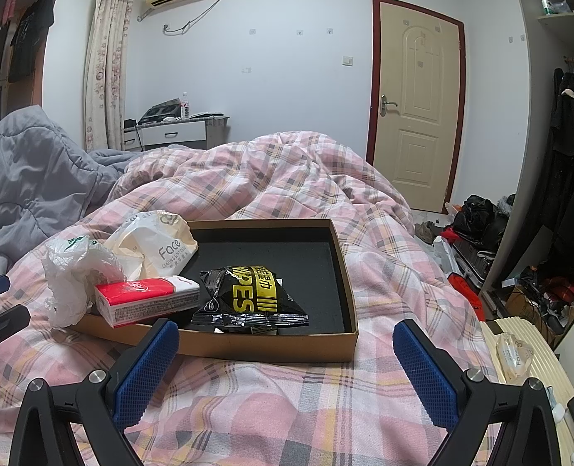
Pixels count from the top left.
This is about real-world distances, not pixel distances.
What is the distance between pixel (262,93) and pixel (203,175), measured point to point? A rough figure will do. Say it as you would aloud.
One thousand eight hundred seventeen millimetres

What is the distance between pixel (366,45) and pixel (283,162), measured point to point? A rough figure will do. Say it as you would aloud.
One thousand nine hundred twenty-three millimetres

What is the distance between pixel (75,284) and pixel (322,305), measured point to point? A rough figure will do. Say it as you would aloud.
Two hundred forty-one millimetres

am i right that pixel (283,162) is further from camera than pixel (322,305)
Yes

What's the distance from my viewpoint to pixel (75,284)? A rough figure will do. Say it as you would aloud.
One hundred sixty-five millimetres

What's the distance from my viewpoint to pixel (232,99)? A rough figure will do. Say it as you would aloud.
One thousand nine hundred ninety-one millimetres

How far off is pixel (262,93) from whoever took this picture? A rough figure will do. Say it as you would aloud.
One thousand nine hundred fifty-eight millimetres

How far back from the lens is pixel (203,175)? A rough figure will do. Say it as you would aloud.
Four hundred ninety-eight millimetres

